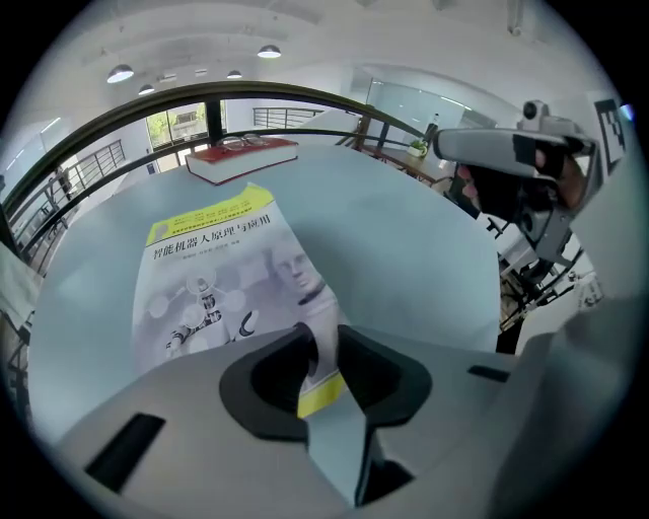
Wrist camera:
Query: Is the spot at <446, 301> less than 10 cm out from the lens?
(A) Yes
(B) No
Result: B
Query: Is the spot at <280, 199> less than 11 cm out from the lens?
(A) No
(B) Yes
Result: A
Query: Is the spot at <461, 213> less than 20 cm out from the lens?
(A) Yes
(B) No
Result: B
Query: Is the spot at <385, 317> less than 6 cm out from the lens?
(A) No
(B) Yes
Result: A
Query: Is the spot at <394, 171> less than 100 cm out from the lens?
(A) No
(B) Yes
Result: B
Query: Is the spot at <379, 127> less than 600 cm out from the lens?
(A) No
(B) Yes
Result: B
